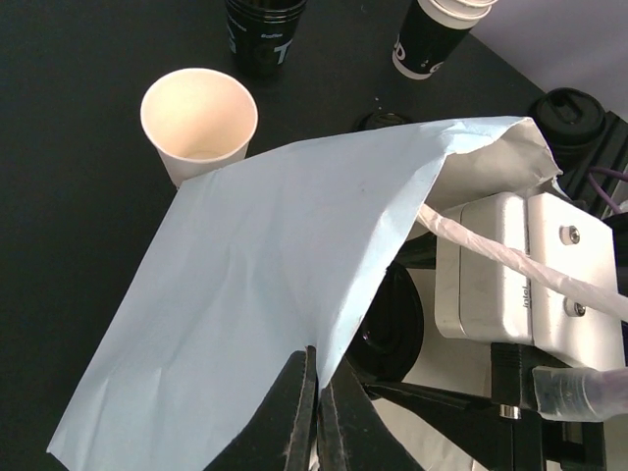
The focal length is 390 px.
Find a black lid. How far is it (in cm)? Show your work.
Pixel: (567, 115)
Edge pixels: (553, 90), (586, 143)
Span in pixels = sqrt((586 - 553)**2 + (143 - 90)**2) = 62 px
Actual span ~ 7.7 cm
Depth = focal length * actual span / span in pixels = 390 * 7.7 / 62 = 48.4 cm
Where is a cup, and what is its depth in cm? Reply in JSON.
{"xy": [197, 112], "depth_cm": 33.5}
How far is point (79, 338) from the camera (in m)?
0.325
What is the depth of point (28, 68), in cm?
39.9
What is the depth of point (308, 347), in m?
0.091
